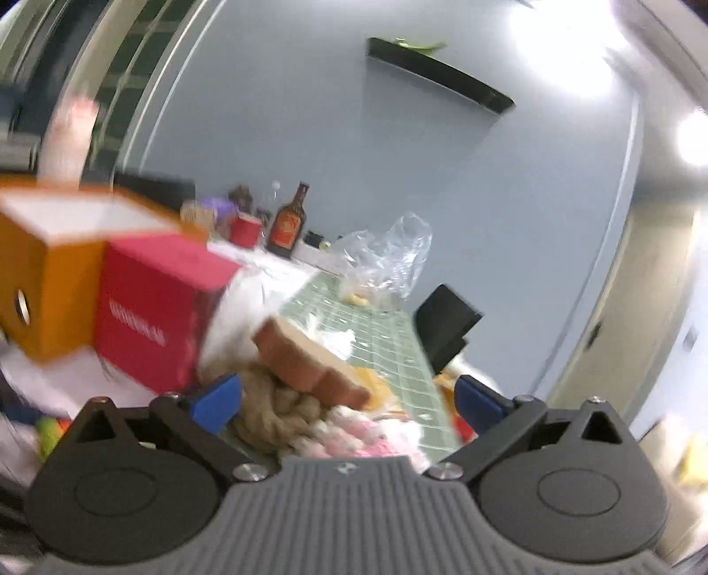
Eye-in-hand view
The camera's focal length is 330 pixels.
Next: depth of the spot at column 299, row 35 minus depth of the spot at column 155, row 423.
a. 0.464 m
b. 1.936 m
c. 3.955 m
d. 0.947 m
d
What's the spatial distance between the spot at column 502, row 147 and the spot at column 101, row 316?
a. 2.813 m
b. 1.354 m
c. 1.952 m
b
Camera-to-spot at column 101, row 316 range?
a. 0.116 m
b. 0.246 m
b
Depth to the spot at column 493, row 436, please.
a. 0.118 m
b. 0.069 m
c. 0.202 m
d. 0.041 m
b
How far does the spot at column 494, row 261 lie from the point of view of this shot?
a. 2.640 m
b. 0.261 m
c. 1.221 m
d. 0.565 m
c
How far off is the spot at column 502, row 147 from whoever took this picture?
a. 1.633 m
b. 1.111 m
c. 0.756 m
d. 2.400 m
b
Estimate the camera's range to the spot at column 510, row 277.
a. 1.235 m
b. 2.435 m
a
